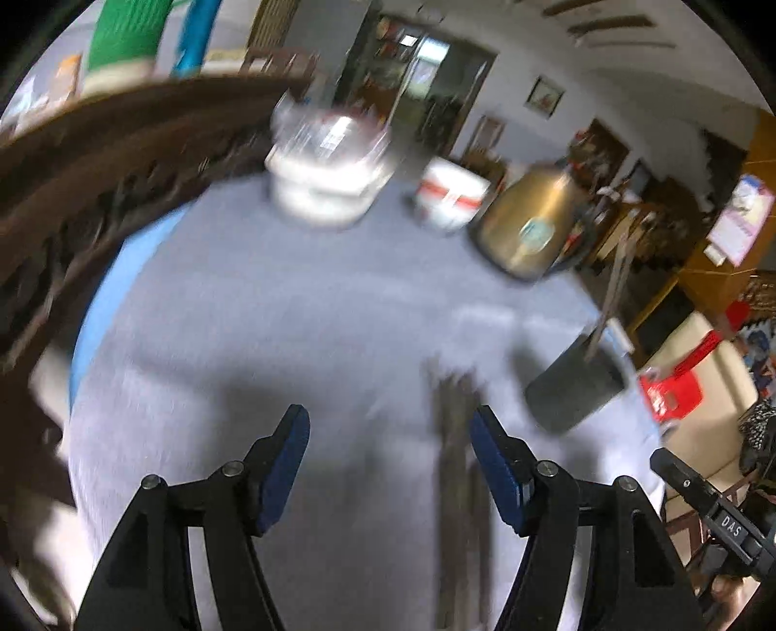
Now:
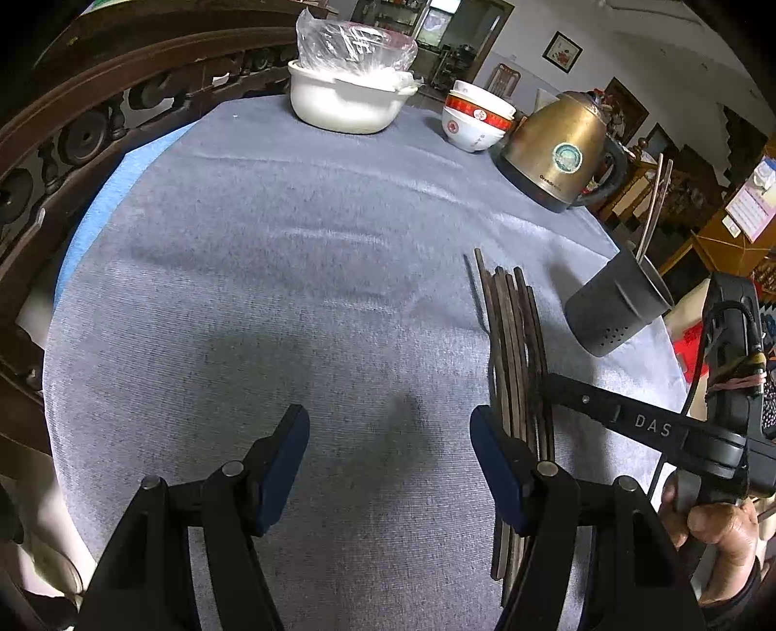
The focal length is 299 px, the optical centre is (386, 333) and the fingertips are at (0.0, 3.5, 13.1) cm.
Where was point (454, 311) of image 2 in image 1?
[407, 419]
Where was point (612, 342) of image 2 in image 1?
[572, 420]
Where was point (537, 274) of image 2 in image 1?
[496, 366]
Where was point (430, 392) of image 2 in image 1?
[383, 492]
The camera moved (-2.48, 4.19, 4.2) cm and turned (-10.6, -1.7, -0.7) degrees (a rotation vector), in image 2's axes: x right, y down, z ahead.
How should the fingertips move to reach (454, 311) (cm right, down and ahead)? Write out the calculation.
Same point in image 1: (407, 419)
Lens distortion: small
Corrected for the turn = (407, 419) rotated by (10.6, 1.7, 0.7) degrees = (414, 362)
Disparity in y = 362 - 311 = 51 px
Pixels from centre = 362 - 333 = 29 px
Depth = (focal length * move down - pixels from centre * move ahead) / disparity = (299 * 4.19 - 29 * 4.2) / 51 = (1252.81 - 121.8) / 51 = 1131.01 / 51 = 22.2 cm
Right of the camera ≈ 5.2 cm
Down from the camera ≈ -1.6 cm
Offset = (right, down, depth) - fingertips = (5.2, -1.6, 22.2) - (0.0, 3.5, 13.1) = (5.2, -5.1, 9.1) cm
Would closing now pinch that exact spot? no
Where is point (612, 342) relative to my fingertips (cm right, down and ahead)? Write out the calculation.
Same point in image 1: (572, 420)
Lens distortion: too large to triangulate
Estimated depth ≈ 22.9 cm
Right of the camera ≈ 22.0 cm
Down from the camera ≈ 0.9 cm
Offset = (right, down, depth) - fingertips = (22.0, 0.9, 22.9) - (0.0, 3.5, 13.1) = (22.0, -2.6, 9.8) cm
Would closing now pinch that exact spot? no
